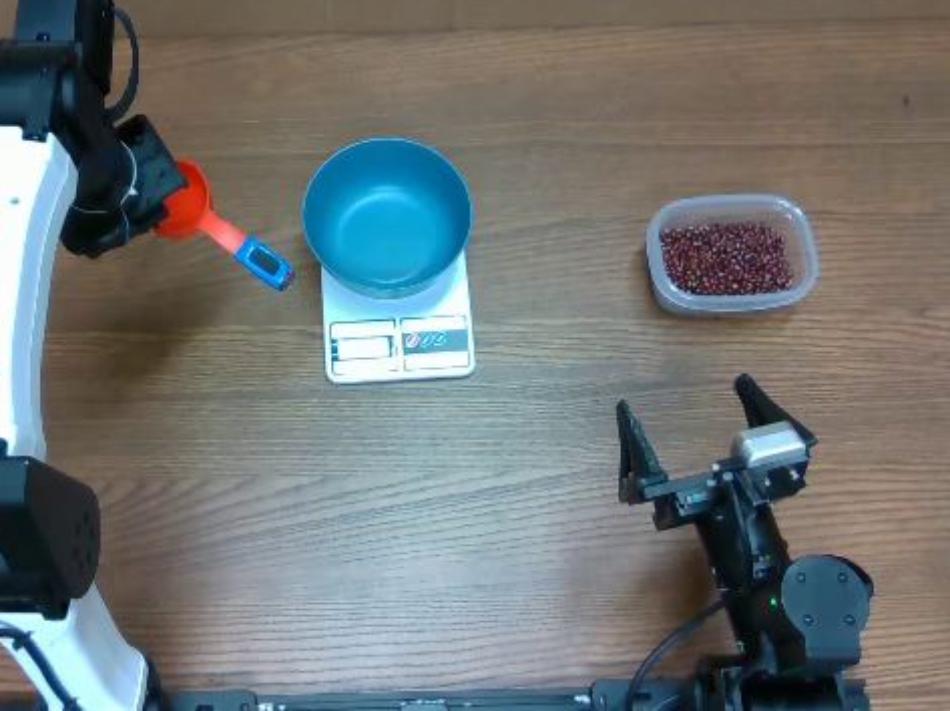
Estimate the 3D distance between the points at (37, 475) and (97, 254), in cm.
28.7
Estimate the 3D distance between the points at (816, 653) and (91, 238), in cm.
56.5
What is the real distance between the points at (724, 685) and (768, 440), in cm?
19.9
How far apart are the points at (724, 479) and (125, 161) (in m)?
0.491
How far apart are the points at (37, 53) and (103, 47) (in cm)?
9.9
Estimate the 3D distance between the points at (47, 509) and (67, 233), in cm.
28.4
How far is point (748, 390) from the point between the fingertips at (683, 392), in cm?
5.0
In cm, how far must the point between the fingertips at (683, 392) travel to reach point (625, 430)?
5.7
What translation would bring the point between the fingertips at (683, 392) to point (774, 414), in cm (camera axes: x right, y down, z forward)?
5.8, 1.5, -3.6
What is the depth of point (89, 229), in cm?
67.5
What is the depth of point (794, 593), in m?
0.588
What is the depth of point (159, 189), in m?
0.675
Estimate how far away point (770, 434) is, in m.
0.742
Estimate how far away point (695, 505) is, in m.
0.679
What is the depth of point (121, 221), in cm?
67.4
